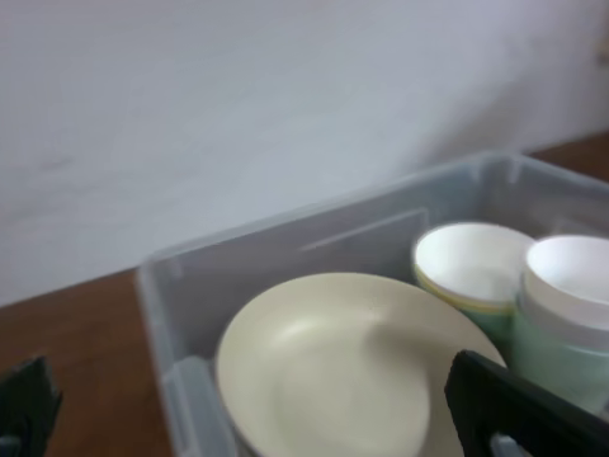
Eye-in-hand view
**Question:** Which way must you shift to be aligned with the white bowl seen at (344, 342): left or right?
**Answer:** The answer is right.

**Question:** Left or right: where is the cup seen at (467, 253) relative to the jaws?
**Answer:** Right, that's it.

**Question:** Tell me the distance from the viewpoint to the white bowl seen at (344, 342).
**Answer:** Roughly 0.374 m.

**Question:** Give the depth of the cup seen at (467, 253) relative to the camera.
**Answer:** It's 0.414 m away.

